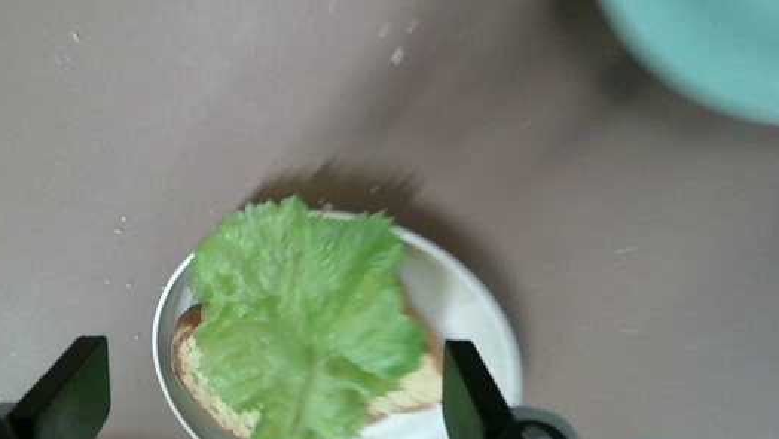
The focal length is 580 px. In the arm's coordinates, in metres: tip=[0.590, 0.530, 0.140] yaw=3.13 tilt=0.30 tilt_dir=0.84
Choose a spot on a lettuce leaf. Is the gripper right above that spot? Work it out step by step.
Lettuce leaf: pixel (305, 335)
Going straight down, the gripper lands at: (352, 167)
Offset right in the picture ~ -0.019 m
Offset up in the picture ~ -0.083 m
Picture right, in the arm's axes = (cos(yaw), sin(yaw)) = (cos(3.13), sin(3.13)) = (-1.000, 0.012)
Picture up, in the arm's axes = (-sin(yaw), cos(yaw)) = (-0.012, -1.000)
Move = offset right * picture right + offset up * picture up = -0.019 * (-1.000, 0.012) + (-0.083) * (-0.012, -1.000) = (0.020, 0.083) m
Target = tip + move = (0.590, 0.530) + (0.020, 0.083) = (0.610, 0.613) m
Length of the move = sqrt(0.020**2 + 0.083**2) = 0.085 m
Lined up (within 0.02 m)? 0.085 >= 0.02, so no
